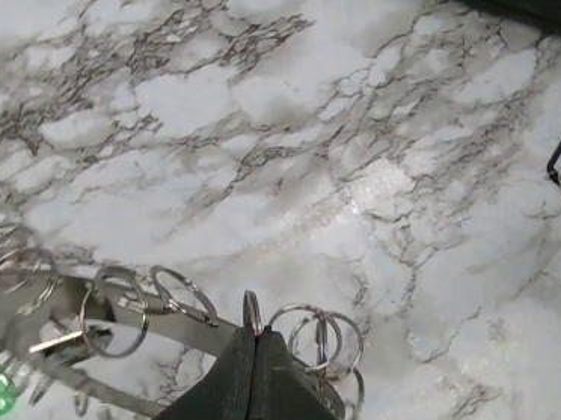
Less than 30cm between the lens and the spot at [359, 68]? No.
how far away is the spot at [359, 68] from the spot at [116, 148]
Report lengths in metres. Taking depth into account, the spot at [116, 148] and the spot at [359, 68] are 0.165m apart.
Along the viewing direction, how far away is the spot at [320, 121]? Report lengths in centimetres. The spot at [320, 121] is at a depth of 38.4cm.
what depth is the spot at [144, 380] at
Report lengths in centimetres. The z-distance from the camera to the spot at [144, 380] is 32.2cm.
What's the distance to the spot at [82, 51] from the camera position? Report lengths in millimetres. Along the camera's viewing axis, the spot at [82, 51] is 365mm out.
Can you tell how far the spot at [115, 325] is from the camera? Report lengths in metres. The distance between the lens and the spot at [115, 325] is 0.325m.
